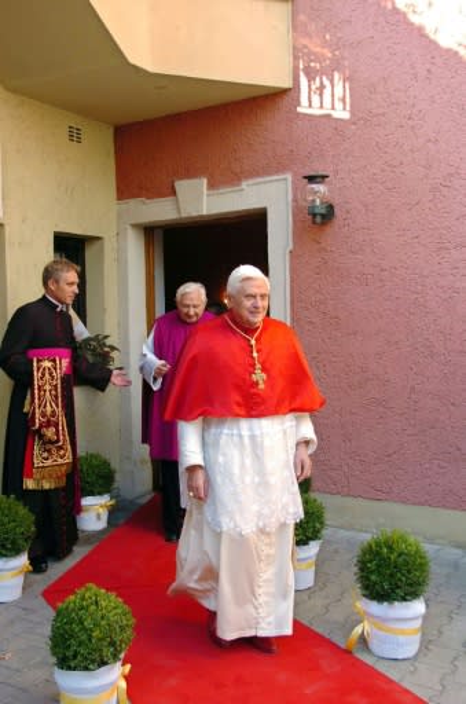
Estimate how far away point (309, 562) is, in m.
4.887
